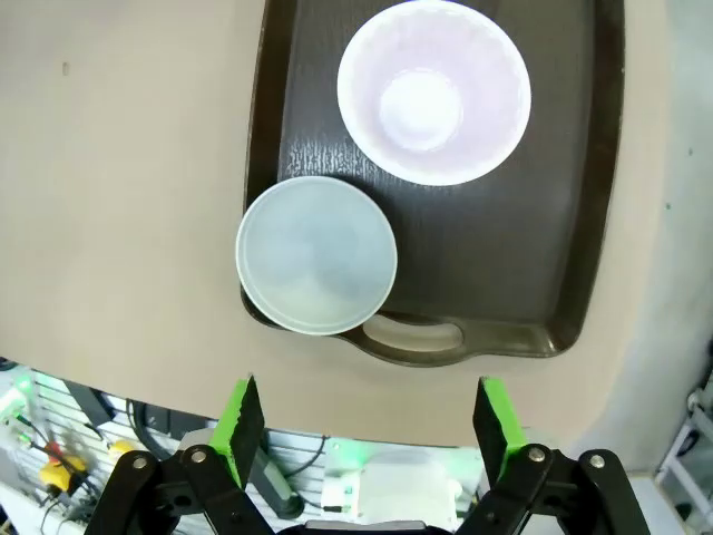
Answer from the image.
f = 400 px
Tell me the distance from the viewpoint to the spot at pixel (451, 190). Answer in centimeters. A rough figure will do.
31cm
Is the spot at pixel (158, 21) further away from the camera than the spot at pixel (417, 497)? Answer yes or no.
no
If you measured from the camera, how much farther would the spot at pixel (38, 356) be than the spot at pixel (498, 31)? Answer in centimeters. A rough figure will do.
21cm
am i right that the spot at pixel (537, 244) is further from camera than the spot at pixel (286, 502)
Answer yes or no.
no
Estimate, in the real 3D scene, the distance from the spot at pixel (498, 31) to the spot at pixel (537, 244). Answer in centimeters. A rough figure will do.
19cm
What distance is there between the spot at pixel (38, 356) and the spot at pixel (286, 502)? Answer in centimeters. A rough figure will do.
42cm
